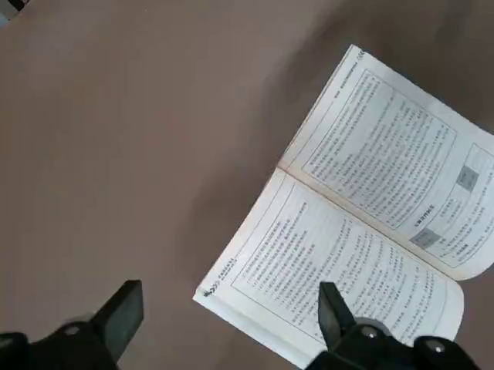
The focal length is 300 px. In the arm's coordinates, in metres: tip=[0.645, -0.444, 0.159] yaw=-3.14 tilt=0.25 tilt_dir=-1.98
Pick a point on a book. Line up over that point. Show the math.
Book: at (370, 223)
Spot straight below the gripper: (228, 256)
Offset right in the image ≈ 0.151 m
Offset up in the image ≈ 0.030 m
Image right, in the arm's axes = (cos(yaw), sin(yaw)) = (cos(-3.14), sin(-3.14)) = (-1.000, -0.002)
Image up, in the arm's axes = (-sin(yaw), cos(yaw)) = (0.002, -1.000)
Move = offset right × image right + offset up × image up = 0.151 × (-1.000, -0.002) + 0.030 × (0.002, -1.000) = (-0.151, -0.030) m
Goal = tip + move = (0.645, -0.444) + (-0.151, -0.030) = (0.494, -0.474) m
Length of the move = √((-0.151)² + (-0.030)²) = 0.154 m
Lined up before the move (within 0.02 m)? 0.154 ≥ 0.02, so no
